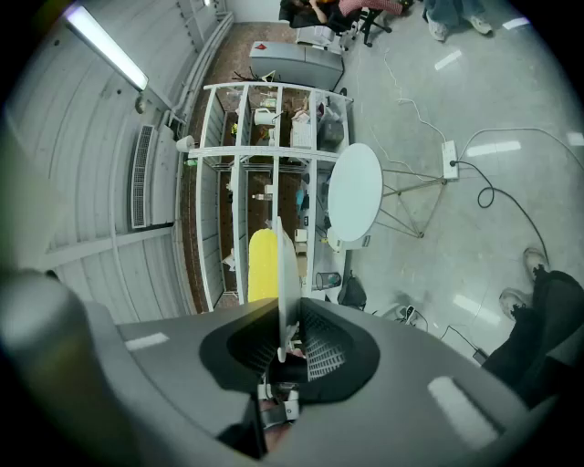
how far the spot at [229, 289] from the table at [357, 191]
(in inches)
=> 91 in
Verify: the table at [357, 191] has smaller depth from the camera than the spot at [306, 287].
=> yes
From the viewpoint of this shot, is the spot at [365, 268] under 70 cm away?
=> no
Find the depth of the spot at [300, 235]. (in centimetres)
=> 159 cm
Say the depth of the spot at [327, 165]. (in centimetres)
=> 196 cm
